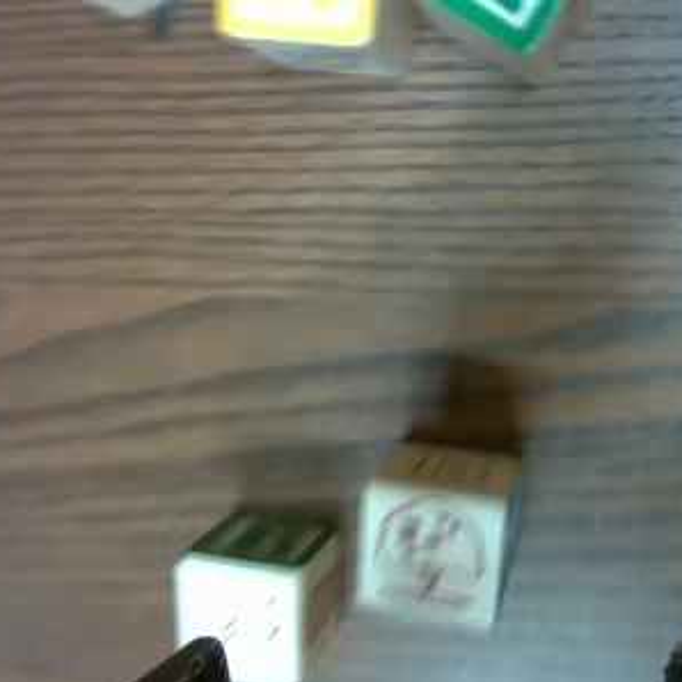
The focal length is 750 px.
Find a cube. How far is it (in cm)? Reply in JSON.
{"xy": [323, 35], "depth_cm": 13.6}
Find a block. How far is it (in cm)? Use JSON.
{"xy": [257, 573], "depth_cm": 16.6}
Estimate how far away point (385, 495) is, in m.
0.154
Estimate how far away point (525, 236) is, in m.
0.166
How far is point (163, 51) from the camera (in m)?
0.174
